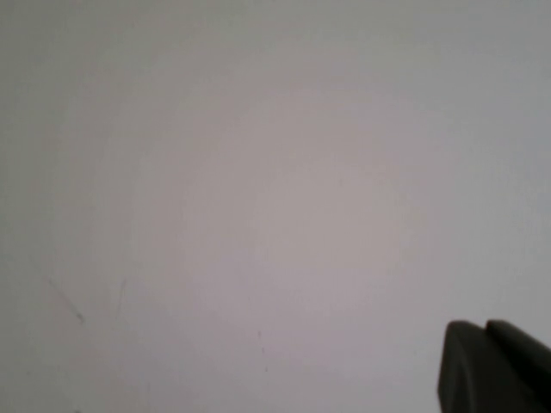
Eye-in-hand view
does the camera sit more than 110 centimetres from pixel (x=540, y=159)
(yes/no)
no
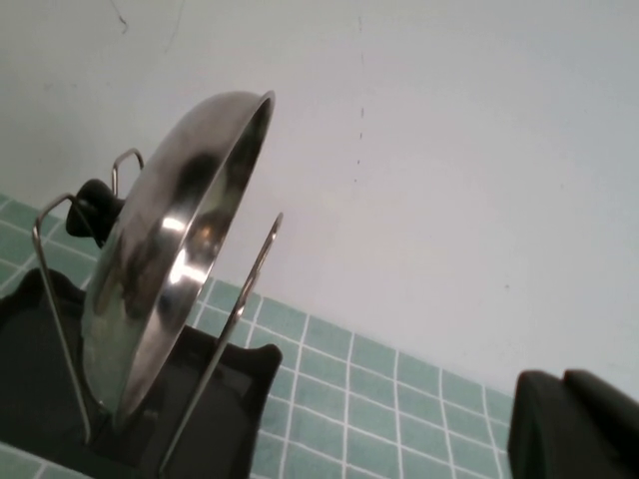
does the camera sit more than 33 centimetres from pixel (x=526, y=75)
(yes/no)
yes
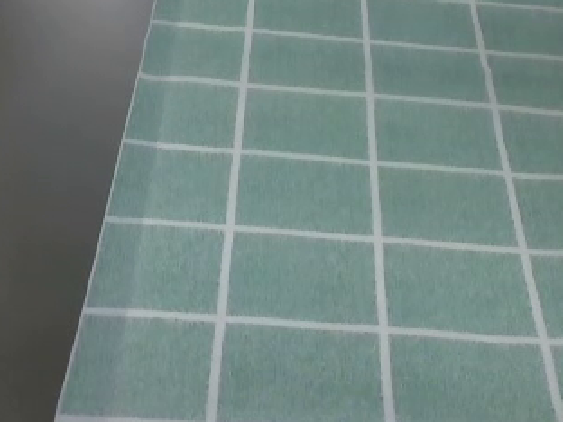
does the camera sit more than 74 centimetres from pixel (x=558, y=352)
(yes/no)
no
